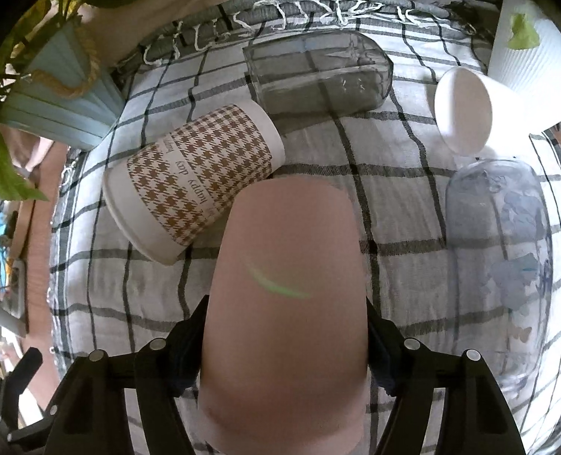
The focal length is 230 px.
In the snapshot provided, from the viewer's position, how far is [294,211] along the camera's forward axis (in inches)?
3.40

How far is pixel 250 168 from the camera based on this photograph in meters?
0.117

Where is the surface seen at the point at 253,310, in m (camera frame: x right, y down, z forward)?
(-0.009, 0.028, 0.074)

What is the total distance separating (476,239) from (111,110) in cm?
39.2

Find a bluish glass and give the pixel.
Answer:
[501,257]

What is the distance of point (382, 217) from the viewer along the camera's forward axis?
0.433ft

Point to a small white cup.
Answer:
[463,108]

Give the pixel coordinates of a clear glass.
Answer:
(317, 75)

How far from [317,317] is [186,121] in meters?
0.196

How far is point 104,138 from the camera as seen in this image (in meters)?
0.214

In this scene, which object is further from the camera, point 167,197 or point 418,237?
point 418,237

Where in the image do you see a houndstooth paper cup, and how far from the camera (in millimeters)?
(195, 183), 103 millimeters

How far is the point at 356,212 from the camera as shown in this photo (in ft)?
0.445

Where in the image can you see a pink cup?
[286, 302]

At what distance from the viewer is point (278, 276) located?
0.253ft

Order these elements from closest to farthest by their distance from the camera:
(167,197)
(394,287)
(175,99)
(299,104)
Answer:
(167,197) < (394,287) < (299,104) < (175,99)

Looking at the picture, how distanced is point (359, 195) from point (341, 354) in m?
0.099

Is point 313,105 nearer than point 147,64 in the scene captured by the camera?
Yes

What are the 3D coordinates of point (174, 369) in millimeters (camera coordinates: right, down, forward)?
(-36, 48, 61)

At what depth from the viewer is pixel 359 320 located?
0.079m

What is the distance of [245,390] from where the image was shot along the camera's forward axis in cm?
6.3

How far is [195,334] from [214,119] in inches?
4.04
